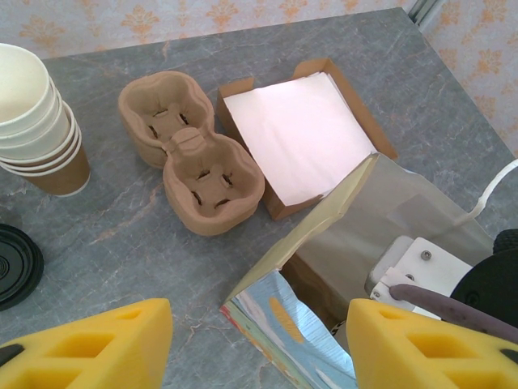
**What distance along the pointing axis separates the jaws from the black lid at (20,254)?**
about 21.0 centimetres

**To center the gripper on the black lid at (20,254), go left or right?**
left

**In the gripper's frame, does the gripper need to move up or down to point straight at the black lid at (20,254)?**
down

